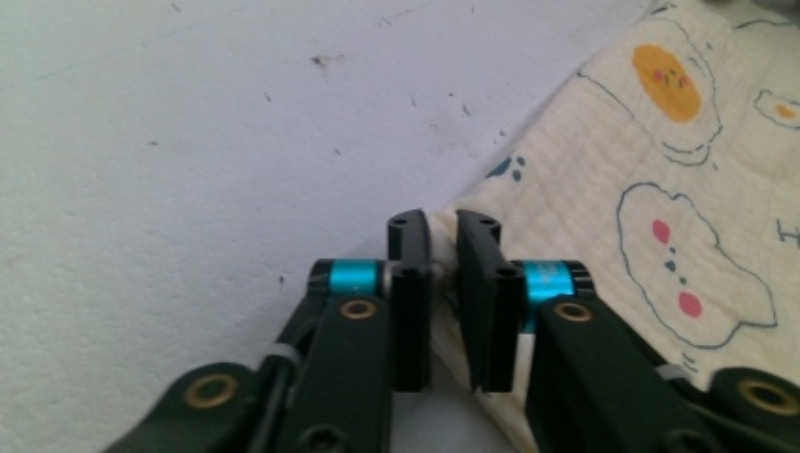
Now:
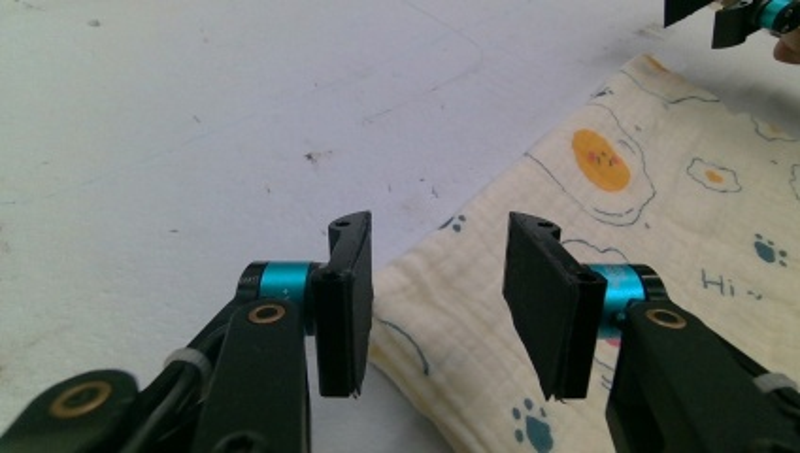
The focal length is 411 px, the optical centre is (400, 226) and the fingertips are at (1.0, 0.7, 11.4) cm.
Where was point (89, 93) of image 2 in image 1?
out of view
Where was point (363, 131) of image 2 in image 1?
[380, 33]
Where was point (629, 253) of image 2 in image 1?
[698, 200]
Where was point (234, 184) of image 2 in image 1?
[226, 89]
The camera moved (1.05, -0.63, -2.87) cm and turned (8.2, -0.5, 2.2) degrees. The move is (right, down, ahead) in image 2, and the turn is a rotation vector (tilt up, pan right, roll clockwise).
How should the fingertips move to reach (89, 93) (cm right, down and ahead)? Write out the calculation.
Same point in image 1: out of view, so can't triangulate
Estimated depth ≈ 19.0 cm
Right of the camera = (x − centre x) × depth / focal length = (89 − 400) × 19.0 / 411 = -14.4 cm
Down from the camera = (y − centre y) × depth / focal length = (93 − 226) × 19.0 / 411 = -6.1 cm
From the fingertips = (right, down, depth) − fingertips = (-14.4, -6.1, 19.0) − (1.0, 0.7, 11.4) = (-15.4, -6.8, 7.6) cm
Between the fingers? no
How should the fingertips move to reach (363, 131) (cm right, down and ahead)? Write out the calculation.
Same point in image 1: (380, 33)
Lens distortion: small
Without the rotation = (380, 33) rotated by (-8.2, 0.5, -2.2) degrees = (379, 102)
Shift in y = 102 − 131 = -29 px
Pixels from centre = 102 − 226 = -124 px
Depth = (focal length × move down − pixels from centre × move ahead) / shift = (411 × (-0.63) − (-124) × (-2.87)) / (-29) = (-258.93 − 355.88) / (-29) = -614.81 / (-29) = 21.2 cm
Right of the camera = (x − centre x) × depth / focal length = (363 − 400) × 21.2 / 411 = -1.9 cm
Down from the camera = (y − centre y) × depth / focal length = (131 − 226) × 21.2 / 411 = -4.9 cm
From the fingertips = (right, down, depth) − fingertips = (-1.9, -4.9, 21.2) − (1.0, 0.7, 11.4) = (-2.9, -5.6, 9.8) cm
Between the fingers? no
